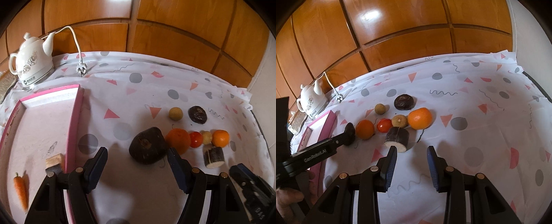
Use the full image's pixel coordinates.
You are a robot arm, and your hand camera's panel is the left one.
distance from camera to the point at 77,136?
The camera is 0.136 m from the point at 77,136.
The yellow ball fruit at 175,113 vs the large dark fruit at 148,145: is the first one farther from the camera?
Yes
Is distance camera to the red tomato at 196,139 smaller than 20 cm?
Yes
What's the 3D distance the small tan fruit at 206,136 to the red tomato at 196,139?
Approximately 0.028 m.
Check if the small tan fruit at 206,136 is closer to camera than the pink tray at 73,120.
No
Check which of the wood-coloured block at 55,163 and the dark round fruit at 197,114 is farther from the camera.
That's the dark round fruit.
